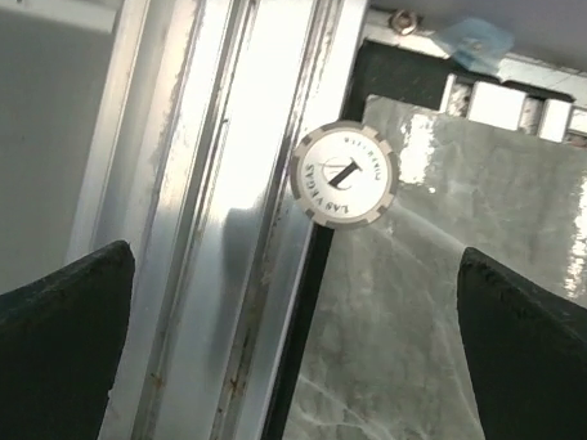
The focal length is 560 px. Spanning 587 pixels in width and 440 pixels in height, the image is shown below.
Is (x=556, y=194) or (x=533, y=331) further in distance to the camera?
(x=556, y=194)

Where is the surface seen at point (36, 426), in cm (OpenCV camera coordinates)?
(-4.4, 3.6, 10.0)

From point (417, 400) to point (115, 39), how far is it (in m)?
0.178

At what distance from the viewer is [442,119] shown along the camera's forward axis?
0.669 ft

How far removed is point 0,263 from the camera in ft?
0.706

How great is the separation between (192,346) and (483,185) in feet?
0.414

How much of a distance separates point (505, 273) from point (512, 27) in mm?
146

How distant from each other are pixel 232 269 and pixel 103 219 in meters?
0.052

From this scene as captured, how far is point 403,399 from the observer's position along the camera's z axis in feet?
0.706

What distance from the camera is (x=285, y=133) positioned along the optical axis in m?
0.207

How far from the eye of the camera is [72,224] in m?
0.212

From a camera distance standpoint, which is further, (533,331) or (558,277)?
(558,277)

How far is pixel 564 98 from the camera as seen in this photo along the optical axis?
0.219 metres

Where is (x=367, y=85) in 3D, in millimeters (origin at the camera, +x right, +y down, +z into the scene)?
(30, -55, 223)

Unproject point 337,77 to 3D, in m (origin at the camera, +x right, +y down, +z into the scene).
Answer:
(0.017, -0.053, 0.204)

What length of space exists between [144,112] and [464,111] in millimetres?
126

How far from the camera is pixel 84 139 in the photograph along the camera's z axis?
209mm

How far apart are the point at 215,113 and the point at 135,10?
48mm

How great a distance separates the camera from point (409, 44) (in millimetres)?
249

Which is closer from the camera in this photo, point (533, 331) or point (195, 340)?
point (533, 331)

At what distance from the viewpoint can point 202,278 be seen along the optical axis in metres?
0.214
